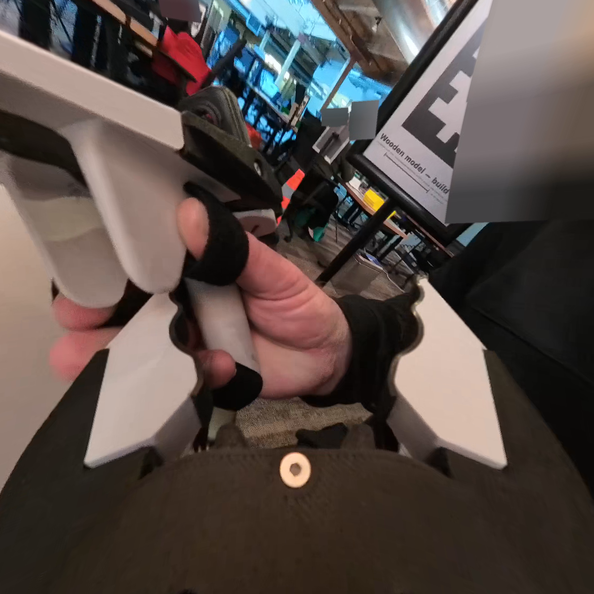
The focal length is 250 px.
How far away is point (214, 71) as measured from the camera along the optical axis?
182.9 cm

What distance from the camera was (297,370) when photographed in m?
0.163

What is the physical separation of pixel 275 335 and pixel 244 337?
19 mm

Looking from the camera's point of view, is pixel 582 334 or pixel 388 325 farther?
pixel 388 325

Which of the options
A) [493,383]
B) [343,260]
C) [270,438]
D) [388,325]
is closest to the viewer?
[493,383]

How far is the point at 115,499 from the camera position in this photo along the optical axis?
4.8cm

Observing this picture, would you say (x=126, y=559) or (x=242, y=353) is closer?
(x=126, y=559)

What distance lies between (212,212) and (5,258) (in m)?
0.260

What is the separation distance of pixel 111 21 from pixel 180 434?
5.465 feet

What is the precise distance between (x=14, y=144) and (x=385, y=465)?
0.404 ft

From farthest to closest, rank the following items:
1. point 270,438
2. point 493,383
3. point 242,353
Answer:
point 270,438 → point 242,353 → point 493,383

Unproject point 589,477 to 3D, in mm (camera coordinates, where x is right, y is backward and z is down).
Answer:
(174, -148, 107)

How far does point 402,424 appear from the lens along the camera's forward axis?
66mm

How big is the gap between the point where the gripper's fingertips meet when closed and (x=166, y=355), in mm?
90

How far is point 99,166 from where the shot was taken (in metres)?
0.068

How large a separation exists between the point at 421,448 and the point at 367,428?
0.048 ft

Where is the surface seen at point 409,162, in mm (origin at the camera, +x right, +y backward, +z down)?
(192, -426, -229)

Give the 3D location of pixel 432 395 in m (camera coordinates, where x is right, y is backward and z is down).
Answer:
(0.037, -0.067, 0.027)

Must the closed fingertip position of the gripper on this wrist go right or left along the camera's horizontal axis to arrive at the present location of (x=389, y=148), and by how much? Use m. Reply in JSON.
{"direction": "right", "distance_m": 0.161}

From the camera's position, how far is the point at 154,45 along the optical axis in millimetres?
1085

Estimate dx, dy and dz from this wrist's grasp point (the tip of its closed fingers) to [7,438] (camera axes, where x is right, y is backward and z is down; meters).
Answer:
(-0.178, -0.001, 0.102)

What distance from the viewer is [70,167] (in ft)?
0.269

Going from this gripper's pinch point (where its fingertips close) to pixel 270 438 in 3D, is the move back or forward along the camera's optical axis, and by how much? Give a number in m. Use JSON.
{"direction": "forward", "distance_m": 0.841}

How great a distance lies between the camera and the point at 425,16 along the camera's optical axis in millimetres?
3345

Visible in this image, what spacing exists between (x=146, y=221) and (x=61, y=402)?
0.182 feet

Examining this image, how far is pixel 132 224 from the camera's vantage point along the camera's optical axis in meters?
0.076

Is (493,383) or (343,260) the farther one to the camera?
(343,260)
